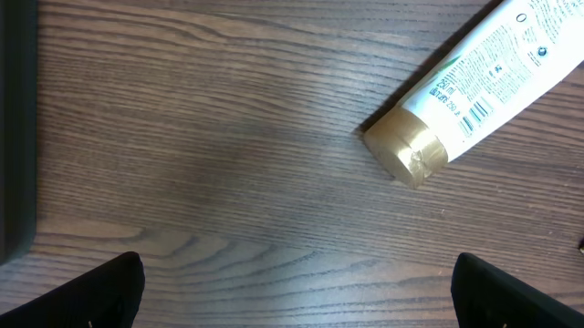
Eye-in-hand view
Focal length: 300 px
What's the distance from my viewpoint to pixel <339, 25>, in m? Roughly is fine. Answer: 0.20 m
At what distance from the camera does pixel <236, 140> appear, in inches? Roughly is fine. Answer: 9 in
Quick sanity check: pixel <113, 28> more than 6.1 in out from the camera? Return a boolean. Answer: true
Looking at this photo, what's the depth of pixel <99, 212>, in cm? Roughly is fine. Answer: 23 cm
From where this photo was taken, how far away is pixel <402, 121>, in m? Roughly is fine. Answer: 0.18 m
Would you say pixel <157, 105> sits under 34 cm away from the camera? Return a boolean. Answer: true
